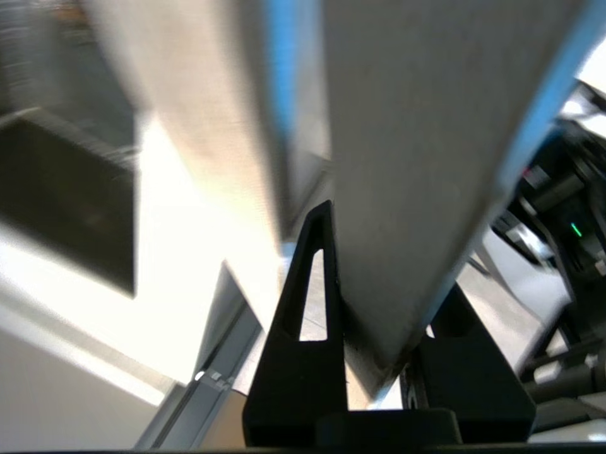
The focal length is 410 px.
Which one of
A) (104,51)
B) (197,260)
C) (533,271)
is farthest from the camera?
(533,271)

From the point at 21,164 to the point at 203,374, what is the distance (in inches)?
18.42

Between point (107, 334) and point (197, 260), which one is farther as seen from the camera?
point (107, 334)

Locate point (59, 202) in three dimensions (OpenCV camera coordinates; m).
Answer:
(-0.382, -0.038, 0.650)

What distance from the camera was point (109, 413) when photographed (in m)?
0.638

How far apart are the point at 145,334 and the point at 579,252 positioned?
0.825 metres

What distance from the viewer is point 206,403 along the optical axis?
724 mm

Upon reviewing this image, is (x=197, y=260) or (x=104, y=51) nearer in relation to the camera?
(x=197, y=260)

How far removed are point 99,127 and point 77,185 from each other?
10.7 cm

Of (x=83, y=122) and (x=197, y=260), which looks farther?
(x=83, y=122)

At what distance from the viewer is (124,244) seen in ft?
2.084

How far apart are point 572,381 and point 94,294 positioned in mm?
663

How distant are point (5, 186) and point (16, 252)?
0.381 feet

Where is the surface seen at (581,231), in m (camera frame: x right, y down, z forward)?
(0.579, 0.008, 0.818)

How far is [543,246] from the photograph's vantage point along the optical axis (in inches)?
36.64

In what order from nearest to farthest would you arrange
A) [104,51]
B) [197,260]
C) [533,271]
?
[197,260], [104,51], [533,271]

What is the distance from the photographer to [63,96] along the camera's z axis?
2.267 ft

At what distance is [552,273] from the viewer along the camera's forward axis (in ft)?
3.142

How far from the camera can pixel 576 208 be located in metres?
0.838

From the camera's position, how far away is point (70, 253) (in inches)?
23.82

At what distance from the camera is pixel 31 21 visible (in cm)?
62.4

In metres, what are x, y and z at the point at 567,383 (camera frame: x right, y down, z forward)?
(0.341, 0.202, 0.506)

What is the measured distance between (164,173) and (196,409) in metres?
0.488
